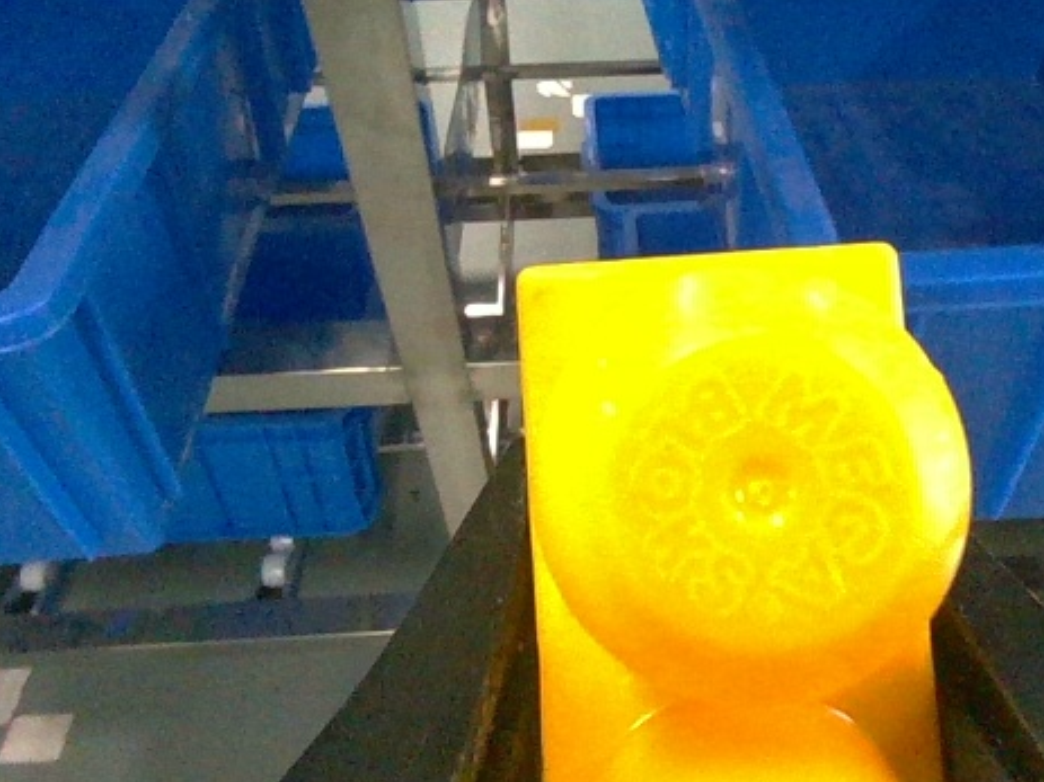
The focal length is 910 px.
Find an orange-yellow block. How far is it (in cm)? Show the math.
Pixel: (736, 510)
Endpoints: (531, 535), (970, 513)
Size in the image = sqrt((970 - 531)^2 + (535 - 513)^2) = 440 px
Real size ≈ 3.2 cm
Depth = focal length * real size / size in the image = 910 * 3.2 / 440 = 6.6 cm
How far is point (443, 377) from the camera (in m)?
0.536
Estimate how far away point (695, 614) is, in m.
0.063
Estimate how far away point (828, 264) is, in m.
0.072
